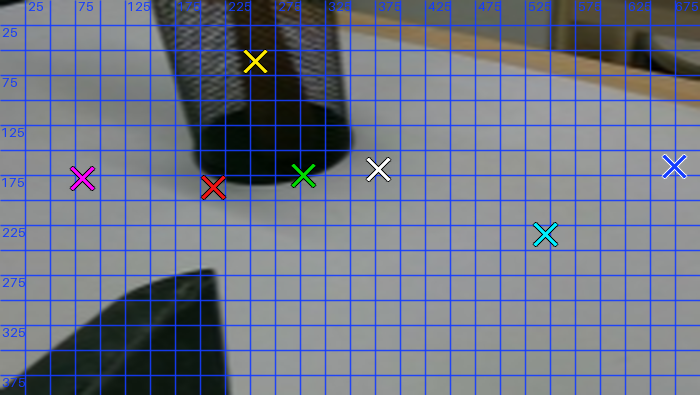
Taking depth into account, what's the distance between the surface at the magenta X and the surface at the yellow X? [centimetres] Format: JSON {"answer_cm": 11.5}
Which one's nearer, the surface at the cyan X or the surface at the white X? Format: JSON {"answer": "surface at the cyan X"}
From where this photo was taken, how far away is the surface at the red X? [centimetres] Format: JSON {"answer_cm": 33.4}
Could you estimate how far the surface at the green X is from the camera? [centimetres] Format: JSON {"answer_cm": 33.2}
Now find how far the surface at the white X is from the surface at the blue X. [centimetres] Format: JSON {"answer_cm": 15.2}
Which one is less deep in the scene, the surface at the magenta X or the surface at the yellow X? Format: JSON {"answer": "surface at the yellow X"}
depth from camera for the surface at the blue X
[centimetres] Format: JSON {"answer_cm": 31.3}
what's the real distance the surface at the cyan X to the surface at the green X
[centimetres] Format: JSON {"answer_cm": 12.4}
